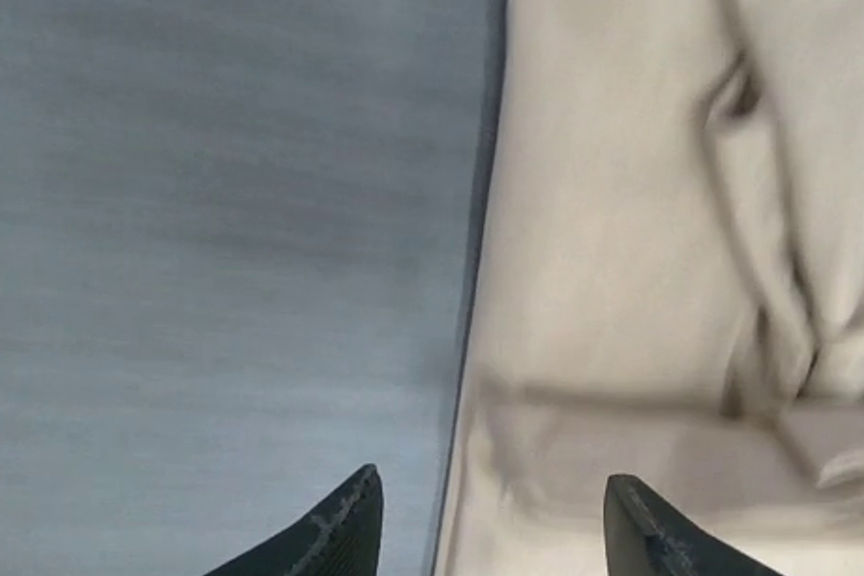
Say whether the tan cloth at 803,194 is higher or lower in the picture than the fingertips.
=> higher
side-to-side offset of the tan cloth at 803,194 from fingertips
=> right 3 in
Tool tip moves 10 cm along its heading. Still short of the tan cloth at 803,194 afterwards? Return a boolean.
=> false
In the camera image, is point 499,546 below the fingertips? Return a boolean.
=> true
